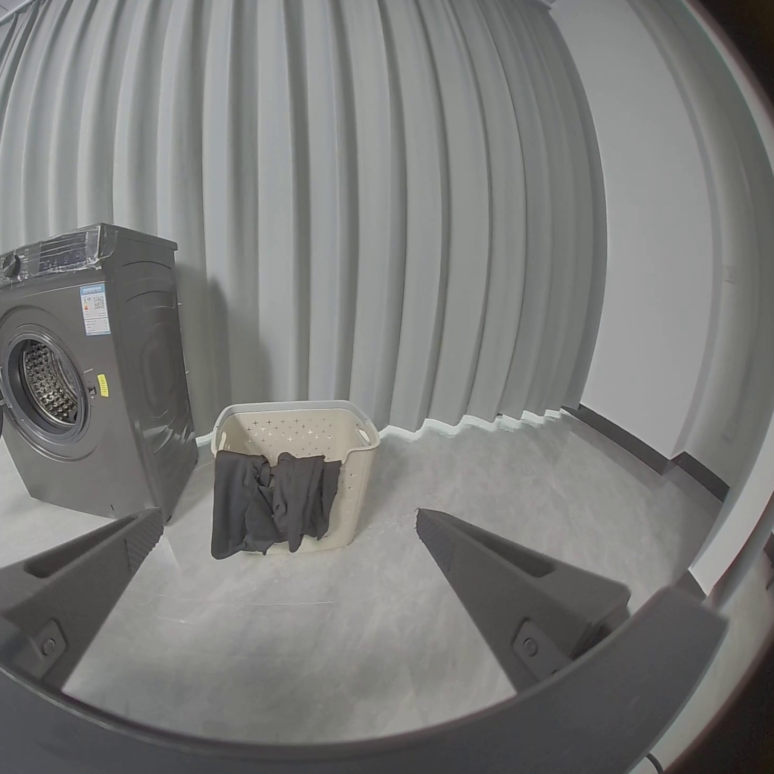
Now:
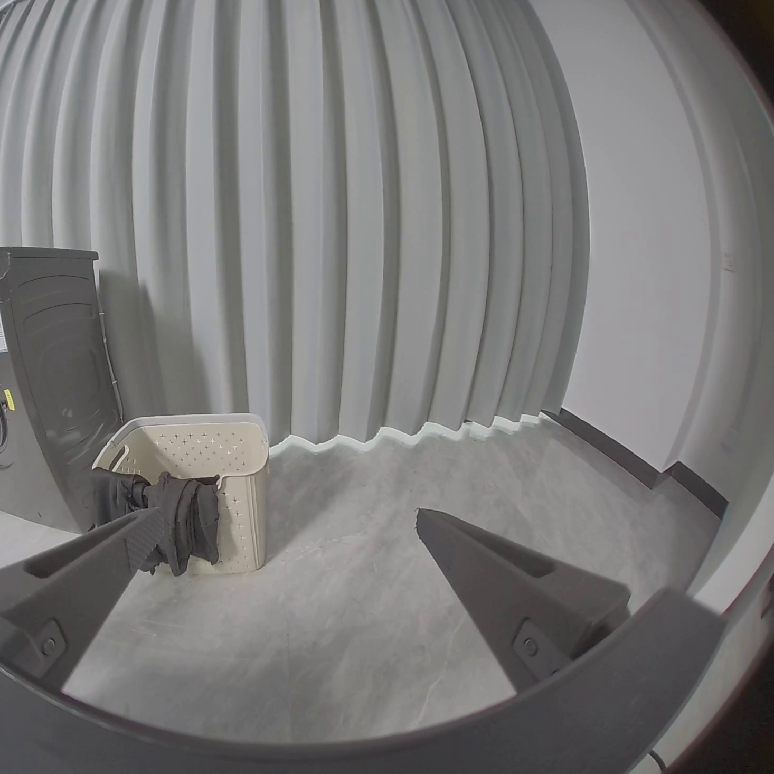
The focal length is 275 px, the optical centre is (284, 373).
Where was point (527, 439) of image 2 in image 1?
[551, 431]
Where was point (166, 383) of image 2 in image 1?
[233, 377]
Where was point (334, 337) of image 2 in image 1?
[393, 334]
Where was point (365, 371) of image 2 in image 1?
[418, 366]
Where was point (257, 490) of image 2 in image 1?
[369, 466]
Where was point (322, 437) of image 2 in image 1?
[376, 428]
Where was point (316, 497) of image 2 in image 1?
[382, 480]
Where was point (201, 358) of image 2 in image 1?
[267, 352]
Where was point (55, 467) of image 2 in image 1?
[145, 456]
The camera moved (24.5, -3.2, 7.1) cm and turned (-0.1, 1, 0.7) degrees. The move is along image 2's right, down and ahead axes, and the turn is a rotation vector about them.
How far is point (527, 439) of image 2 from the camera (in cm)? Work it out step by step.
Same point in image 1: (551, 431)
Lens distortion: too large to triangulate
Estimated depth ≈ 107.7 cm
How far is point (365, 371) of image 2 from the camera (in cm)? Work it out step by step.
Same point in image 1: (418, 366)
Lens distortion: too large to triangulate
Estimated depth ≈ 107.5 cm
